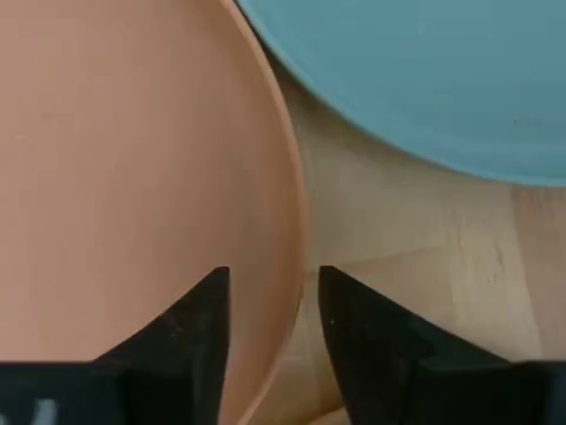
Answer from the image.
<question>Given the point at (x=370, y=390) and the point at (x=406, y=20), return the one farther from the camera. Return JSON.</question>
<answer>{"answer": "point at (x=406, y=20)"}</answer>
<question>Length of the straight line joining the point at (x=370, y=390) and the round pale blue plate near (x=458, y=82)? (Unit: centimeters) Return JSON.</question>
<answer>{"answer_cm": 9.0}</answer>
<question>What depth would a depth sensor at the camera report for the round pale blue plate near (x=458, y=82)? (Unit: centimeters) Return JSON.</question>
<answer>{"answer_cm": 11.7}</answer>
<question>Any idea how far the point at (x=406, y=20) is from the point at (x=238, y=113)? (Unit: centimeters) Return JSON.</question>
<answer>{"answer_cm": 5.4}</answer>
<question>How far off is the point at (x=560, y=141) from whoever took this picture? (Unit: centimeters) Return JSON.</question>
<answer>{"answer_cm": 12.0}</answer>
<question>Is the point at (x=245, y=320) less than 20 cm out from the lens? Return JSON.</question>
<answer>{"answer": true}</answer>
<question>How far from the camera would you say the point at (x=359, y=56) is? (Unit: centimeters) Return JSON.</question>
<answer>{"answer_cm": 11.2}</answer>
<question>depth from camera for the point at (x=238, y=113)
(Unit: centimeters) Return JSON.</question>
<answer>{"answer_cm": 11.1}</answer>
